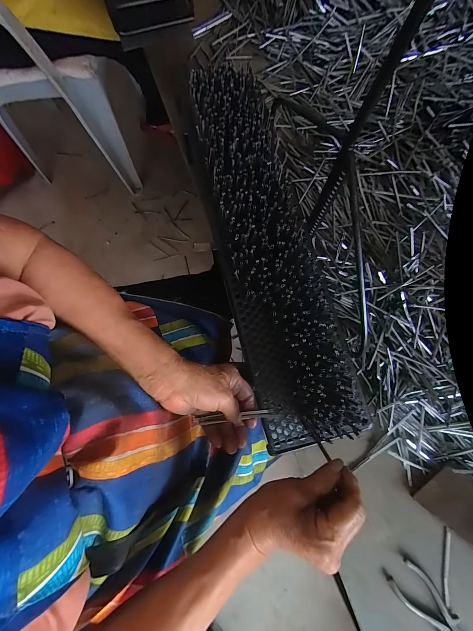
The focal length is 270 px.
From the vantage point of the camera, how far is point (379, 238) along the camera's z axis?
1.594 feet

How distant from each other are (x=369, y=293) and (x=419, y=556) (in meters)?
0.397

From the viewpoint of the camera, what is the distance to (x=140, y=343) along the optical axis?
0.295 m

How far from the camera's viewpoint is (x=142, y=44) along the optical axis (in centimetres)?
55.7

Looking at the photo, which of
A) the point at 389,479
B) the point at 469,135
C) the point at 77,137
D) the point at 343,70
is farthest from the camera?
the point at 77,137

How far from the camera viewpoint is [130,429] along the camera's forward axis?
0.863 ft

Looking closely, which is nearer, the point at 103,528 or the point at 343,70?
the point at 103,528

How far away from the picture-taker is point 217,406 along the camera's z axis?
0.309 metres

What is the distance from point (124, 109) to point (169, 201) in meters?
0.337

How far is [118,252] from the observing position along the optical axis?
1033 mm

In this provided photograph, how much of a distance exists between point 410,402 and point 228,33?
2.698ft

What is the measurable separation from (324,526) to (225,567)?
102mm

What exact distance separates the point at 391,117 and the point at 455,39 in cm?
20.1

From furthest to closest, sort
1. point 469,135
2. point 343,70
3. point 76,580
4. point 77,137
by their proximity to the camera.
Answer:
point 77,137 > point 343,70 > point 469,135 > point 76,580

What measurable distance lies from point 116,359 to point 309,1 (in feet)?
2.568

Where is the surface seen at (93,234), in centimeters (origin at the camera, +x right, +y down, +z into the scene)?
(-53.5, -30.5, 102.9)

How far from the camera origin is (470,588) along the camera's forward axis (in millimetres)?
398

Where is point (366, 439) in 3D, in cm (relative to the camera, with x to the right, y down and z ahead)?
(21.1, 20.2, 44.6)

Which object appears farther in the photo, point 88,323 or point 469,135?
point 469,135

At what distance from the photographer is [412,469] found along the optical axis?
43.7cm

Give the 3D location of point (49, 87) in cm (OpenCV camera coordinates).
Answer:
(-46.3, -56.5, 68.1)

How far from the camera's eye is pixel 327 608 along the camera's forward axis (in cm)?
78.4

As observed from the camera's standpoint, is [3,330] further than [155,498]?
No
